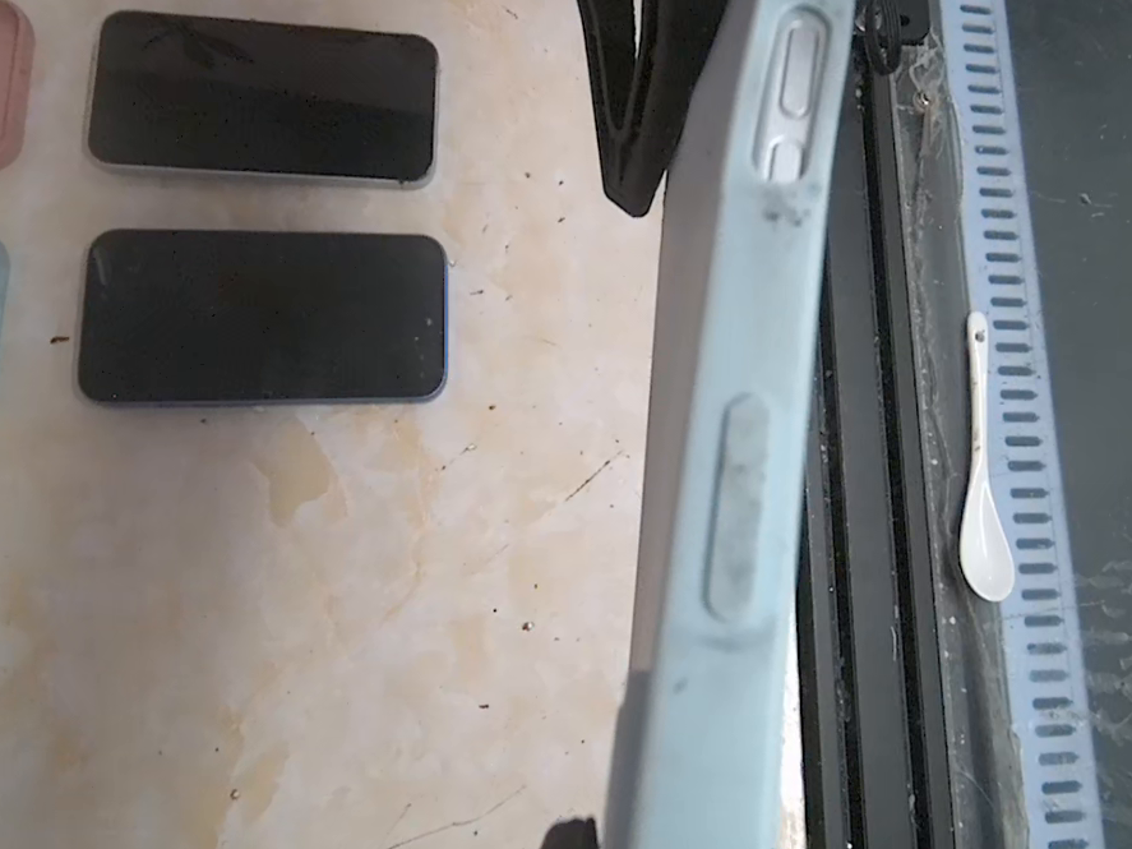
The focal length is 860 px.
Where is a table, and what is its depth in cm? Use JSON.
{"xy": [67, 715], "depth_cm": 32.9}
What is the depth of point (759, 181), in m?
0.08
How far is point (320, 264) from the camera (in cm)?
37.5
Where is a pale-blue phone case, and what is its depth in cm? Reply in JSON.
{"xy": [726, 474], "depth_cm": 7.0}
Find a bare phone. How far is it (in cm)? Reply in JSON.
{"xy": [259, 96], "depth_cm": 38.7}
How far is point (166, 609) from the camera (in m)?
0.34
